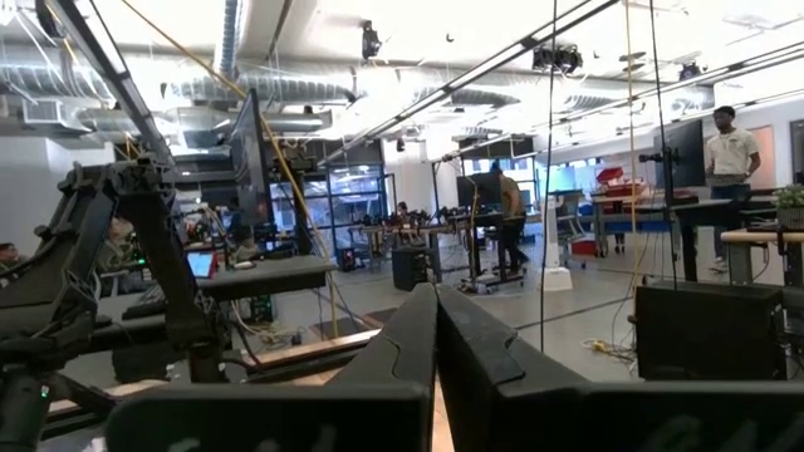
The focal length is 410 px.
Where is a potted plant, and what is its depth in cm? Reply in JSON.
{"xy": [792, 193], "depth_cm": 201.2}
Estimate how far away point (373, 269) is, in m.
5.825
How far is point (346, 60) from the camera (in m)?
4.814
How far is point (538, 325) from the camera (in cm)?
348.9
